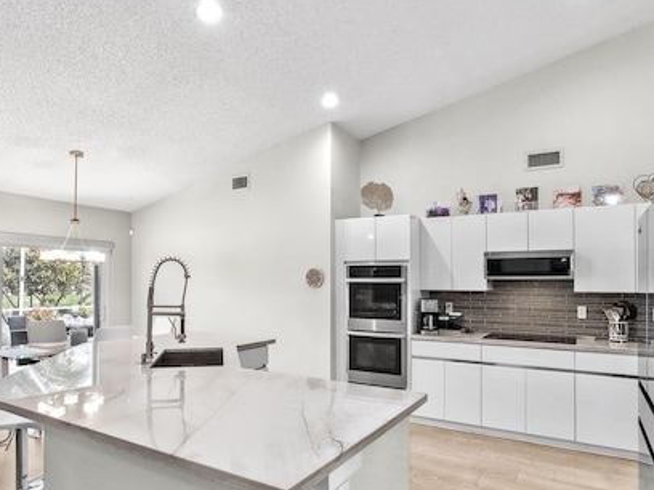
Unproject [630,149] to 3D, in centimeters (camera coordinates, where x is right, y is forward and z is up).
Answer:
(266, 415, 82)

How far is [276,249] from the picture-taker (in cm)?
521

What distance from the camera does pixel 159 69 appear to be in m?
3.71

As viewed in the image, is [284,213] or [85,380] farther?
[284,213]

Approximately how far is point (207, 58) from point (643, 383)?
3563mm

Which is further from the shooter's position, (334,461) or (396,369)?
(396,369)

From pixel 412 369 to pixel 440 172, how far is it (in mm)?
2094

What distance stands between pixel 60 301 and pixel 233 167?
2809mm

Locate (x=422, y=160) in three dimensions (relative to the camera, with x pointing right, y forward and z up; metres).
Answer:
(1.03, 5.13, 0.88)

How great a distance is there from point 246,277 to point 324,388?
12.1 ft

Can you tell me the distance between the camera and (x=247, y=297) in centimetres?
540

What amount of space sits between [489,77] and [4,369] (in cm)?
595

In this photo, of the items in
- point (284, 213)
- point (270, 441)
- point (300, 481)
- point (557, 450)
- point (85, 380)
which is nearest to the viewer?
point (300, 481)

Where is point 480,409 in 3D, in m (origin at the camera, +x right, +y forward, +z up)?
(1.35, 3.97, -1.46)

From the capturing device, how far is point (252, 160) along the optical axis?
5484mm

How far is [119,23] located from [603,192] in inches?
155

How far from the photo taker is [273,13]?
133 inches

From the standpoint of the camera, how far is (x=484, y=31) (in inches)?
152

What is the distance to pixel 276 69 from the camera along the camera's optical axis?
398cm

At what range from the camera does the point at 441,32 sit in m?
3.81

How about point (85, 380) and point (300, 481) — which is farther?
point (85, 380)

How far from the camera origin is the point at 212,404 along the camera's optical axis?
1624 millimetres

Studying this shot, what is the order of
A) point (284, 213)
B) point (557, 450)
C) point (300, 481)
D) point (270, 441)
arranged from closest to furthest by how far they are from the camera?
1. point (300, 481)
2. point (270, 441)
3. point (557, 450)
4. point (284, 213)
